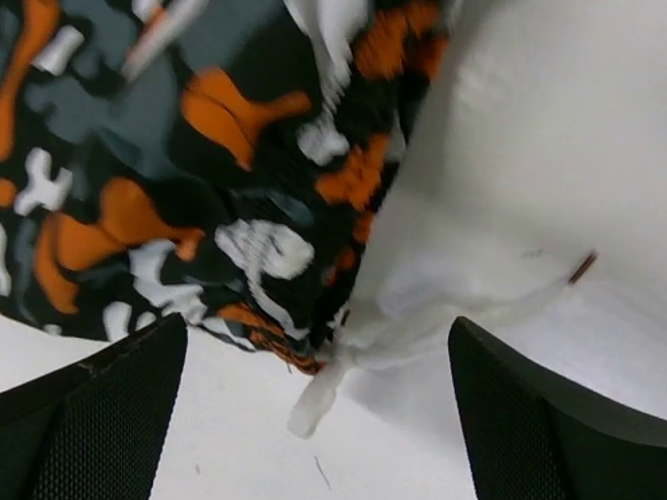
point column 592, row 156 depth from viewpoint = 16 cm
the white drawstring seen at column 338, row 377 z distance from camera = 21 cm
